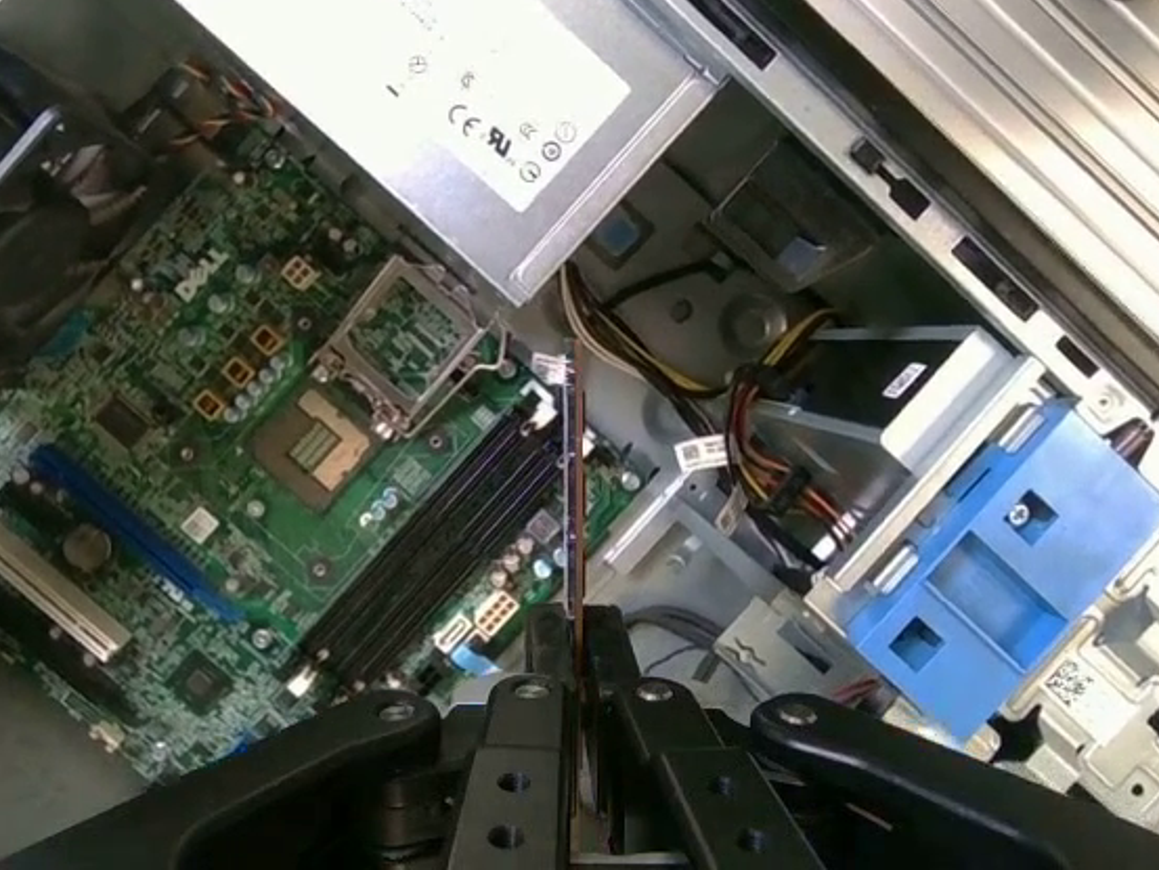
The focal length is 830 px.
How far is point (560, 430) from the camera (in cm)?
35.0
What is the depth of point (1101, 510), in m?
0.21
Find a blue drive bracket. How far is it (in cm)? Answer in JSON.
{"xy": [1048, 514], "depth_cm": 20.9}
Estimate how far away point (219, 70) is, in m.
0.27
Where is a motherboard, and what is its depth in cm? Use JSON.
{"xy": [260, 497], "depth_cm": 35.6}
